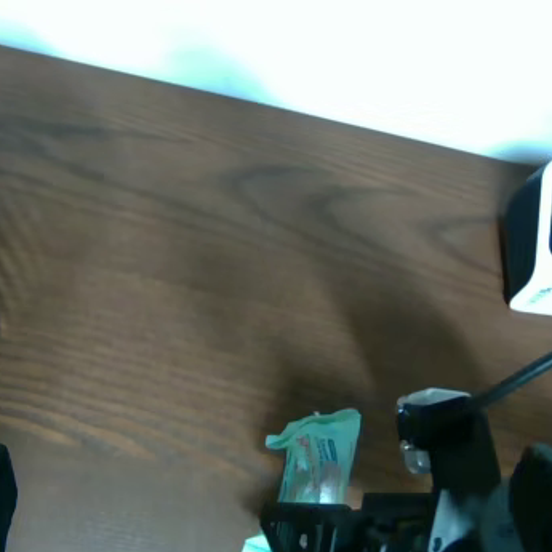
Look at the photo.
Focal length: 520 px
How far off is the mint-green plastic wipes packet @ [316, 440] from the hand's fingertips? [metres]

0.294 m

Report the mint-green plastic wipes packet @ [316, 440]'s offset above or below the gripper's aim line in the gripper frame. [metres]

0.192 m down

